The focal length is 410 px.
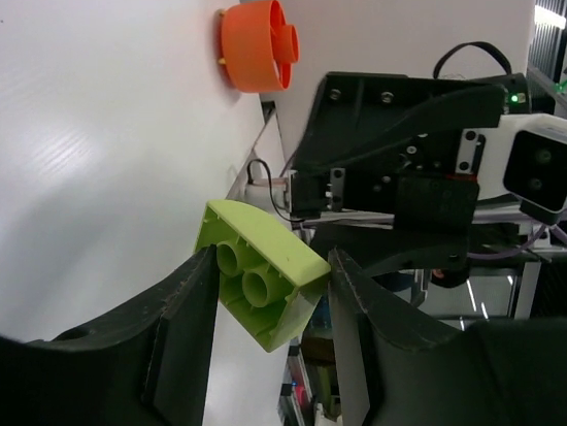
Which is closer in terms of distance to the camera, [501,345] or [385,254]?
[501,345]

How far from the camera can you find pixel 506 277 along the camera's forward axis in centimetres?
437.2

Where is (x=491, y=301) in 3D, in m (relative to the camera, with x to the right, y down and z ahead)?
(2.384, 1.018, 4.574)

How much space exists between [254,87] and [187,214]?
0.274 m

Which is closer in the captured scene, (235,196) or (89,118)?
(89,118)

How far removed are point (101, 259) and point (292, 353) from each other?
0.744m

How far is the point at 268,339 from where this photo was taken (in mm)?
140

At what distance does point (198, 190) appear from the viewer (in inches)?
22.42

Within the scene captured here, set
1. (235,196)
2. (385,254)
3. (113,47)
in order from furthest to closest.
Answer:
(235,196) → (113,47) → (385,254)

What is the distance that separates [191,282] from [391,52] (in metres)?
0.862

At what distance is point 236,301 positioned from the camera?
0.475 ft

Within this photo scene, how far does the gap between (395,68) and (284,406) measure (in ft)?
2.641

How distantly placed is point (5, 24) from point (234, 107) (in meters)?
0.455

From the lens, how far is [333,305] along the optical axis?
0.131 metres

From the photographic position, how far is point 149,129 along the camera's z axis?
18.03 inches

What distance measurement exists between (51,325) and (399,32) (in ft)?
2.642

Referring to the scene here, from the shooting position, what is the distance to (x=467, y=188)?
25.1cm

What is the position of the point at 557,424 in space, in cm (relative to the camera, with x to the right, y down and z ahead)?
(2.0, 1.5, 2.9)

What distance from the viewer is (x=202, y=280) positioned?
120 millimetres

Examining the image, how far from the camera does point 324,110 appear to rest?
227 millimetres

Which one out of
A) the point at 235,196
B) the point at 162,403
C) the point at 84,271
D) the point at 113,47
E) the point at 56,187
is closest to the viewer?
the point at 162,403

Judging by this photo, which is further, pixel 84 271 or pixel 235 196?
pixel 235 196

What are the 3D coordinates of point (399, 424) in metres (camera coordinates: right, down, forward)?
(0.018, 0.033, 0.063)
